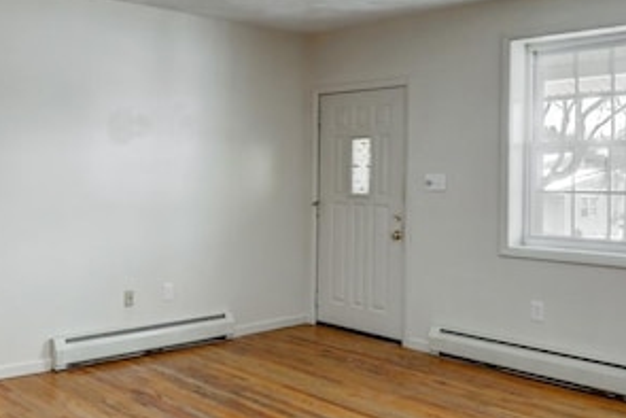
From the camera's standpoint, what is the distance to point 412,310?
5.53 metres

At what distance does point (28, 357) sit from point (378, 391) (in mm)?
2231

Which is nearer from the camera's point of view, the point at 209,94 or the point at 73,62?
the point at 73,62

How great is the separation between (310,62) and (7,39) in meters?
2.72

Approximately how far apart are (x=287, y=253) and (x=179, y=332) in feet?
4.32

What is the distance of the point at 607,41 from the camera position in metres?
4.71

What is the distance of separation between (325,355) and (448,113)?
6.46ft

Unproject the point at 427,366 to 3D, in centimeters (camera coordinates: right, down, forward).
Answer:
(77, 108, 504)

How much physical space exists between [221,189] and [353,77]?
4.64ft

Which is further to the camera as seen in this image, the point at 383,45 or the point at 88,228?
the point at 383,45

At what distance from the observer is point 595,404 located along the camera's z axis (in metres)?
4.36

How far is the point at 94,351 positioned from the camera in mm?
4659

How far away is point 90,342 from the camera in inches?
183

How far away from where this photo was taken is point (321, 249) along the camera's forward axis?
20.4ft

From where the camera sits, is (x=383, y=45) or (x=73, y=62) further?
(x=383, y=45)

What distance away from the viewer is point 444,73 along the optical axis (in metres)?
5.32

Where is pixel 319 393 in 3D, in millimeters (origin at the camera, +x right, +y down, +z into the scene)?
(23, 1108, 4315)

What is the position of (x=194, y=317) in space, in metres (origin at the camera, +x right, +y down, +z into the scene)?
(-0.93, 0.84, 5.42)

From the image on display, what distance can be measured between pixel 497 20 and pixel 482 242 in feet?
5.02

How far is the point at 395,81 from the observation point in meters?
5.57
